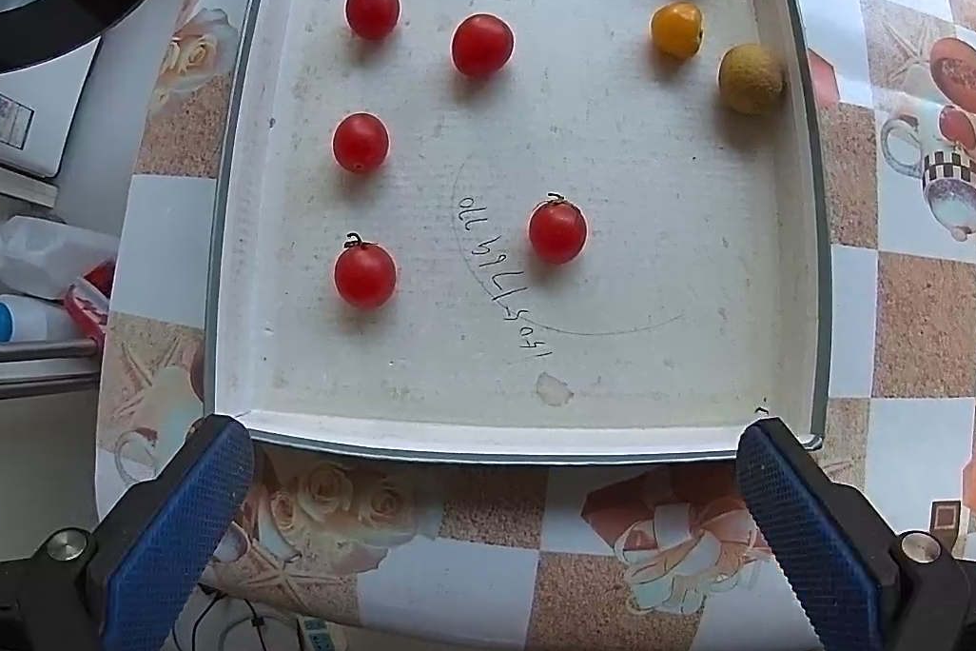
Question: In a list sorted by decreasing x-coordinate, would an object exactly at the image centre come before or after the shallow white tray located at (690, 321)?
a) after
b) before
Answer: a

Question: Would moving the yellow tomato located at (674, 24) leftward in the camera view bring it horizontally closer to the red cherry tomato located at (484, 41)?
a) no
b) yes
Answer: b

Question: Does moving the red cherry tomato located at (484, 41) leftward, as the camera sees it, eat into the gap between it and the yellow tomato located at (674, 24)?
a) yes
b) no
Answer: b

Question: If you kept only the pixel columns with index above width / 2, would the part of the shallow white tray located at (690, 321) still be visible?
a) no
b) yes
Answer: b

